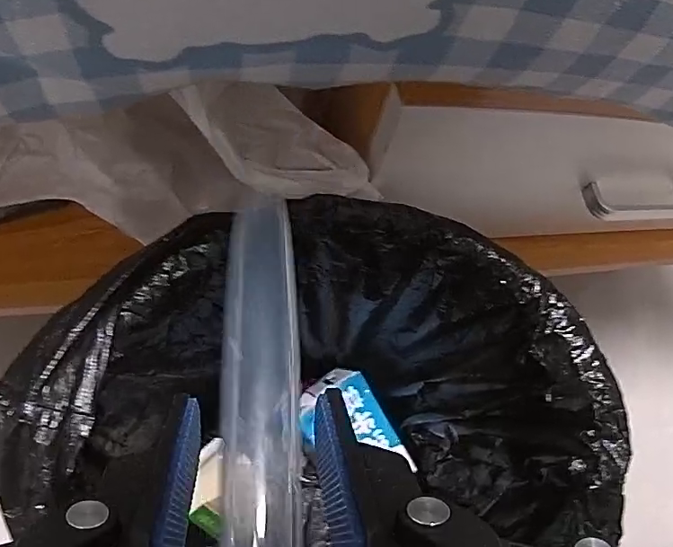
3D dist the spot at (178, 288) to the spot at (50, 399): 79mm.
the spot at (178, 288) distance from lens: 251mm.
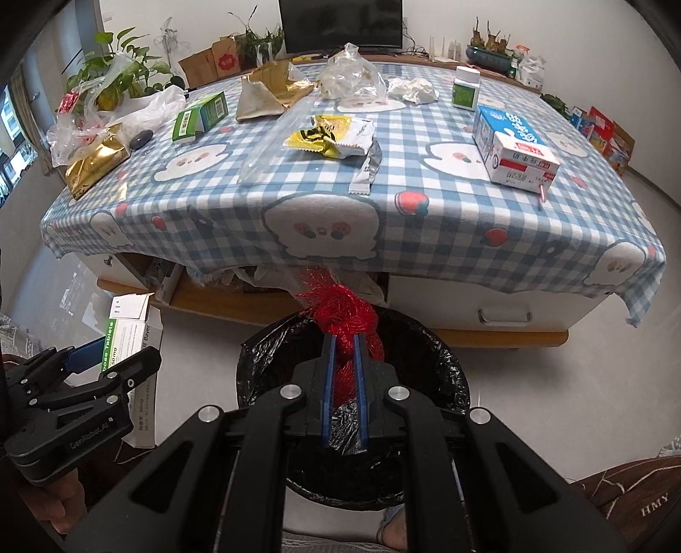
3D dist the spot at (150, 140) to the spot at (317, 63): 1245mm.
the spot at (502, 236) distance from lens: 193mm.
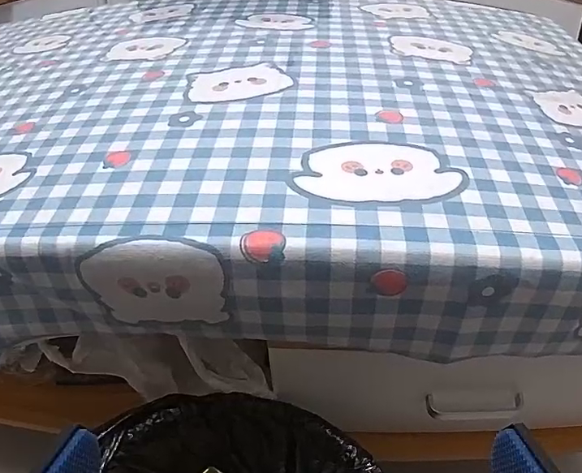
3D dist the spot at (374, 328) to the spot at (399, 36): 406mm.
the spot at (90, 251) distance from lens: 306mm.
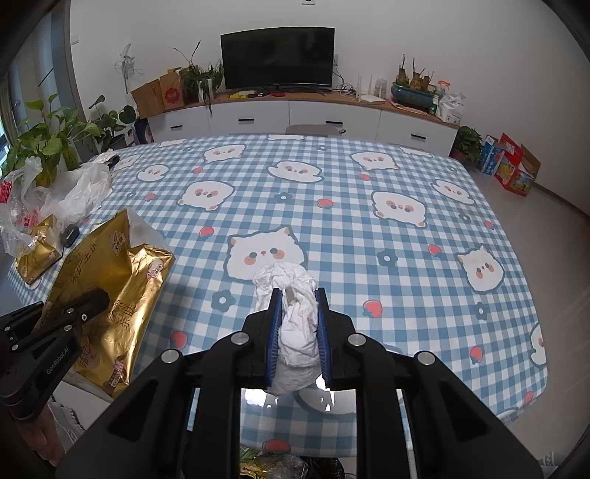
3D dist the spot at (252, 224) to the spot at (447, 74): 1734mm.
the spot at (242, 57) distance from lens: 1090mm.
